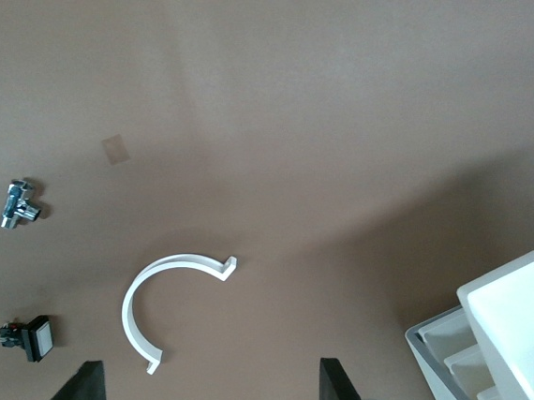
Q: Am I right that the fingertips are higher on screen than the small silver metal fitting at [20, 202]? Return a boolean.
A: False
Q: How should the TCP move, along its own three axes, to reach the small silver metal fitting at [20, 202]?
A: Left: 240 millimetres, up: 70 millimetres, forward: 258 millimetres
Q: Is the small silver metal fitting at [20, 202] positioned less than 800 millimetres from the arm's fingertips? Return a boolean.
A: True
